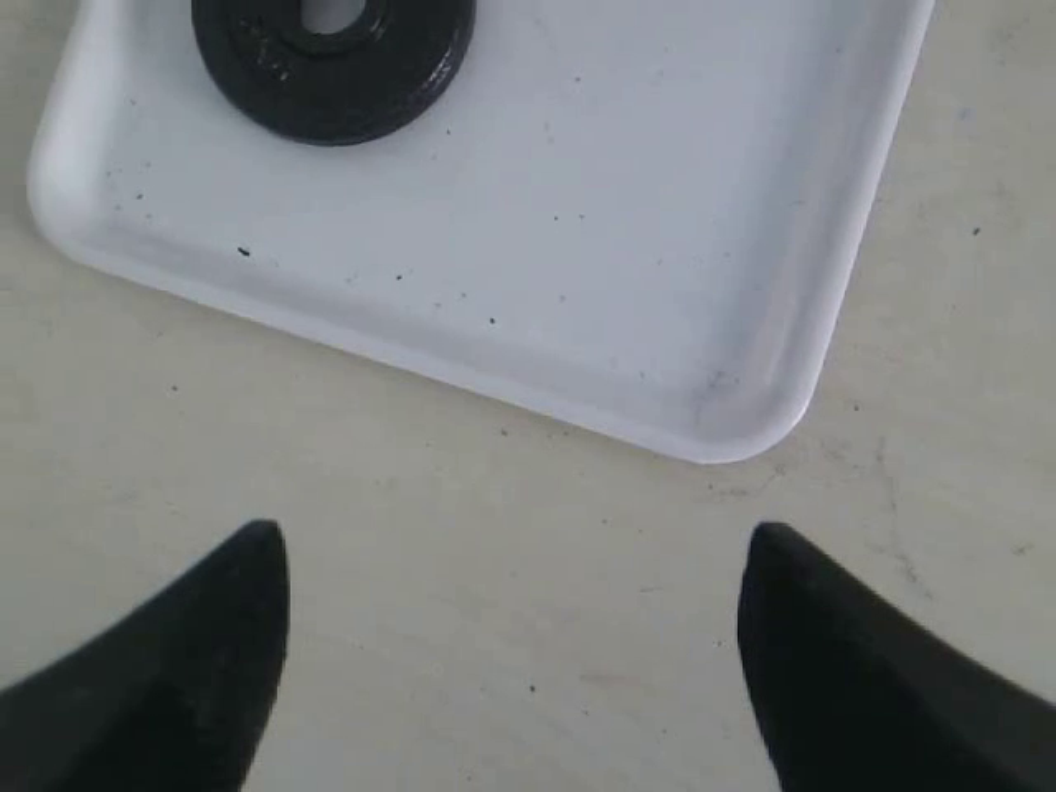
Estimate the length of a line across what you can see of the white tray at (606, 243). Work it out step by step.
True size: about 26.5 cm
Edge pixels: (43, 231), (862, 231)
Size in the image = 862 - 43 = 819 px
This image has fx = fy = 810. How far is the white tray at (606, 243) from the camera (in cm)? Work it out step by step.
Depth = focal length * true size / size in the image = 810 * 26.5 / 819 = 26.2 cm
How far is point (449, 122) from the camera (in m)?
0.27
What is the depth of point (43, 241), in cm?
28.3
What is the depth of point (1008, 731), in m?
0.07
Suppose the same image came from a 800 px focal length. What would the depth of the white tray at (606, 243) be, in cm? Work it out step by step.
Depth = focal length * true size / size in the image = 800 * 26.5 / 819 = 25.9 cm
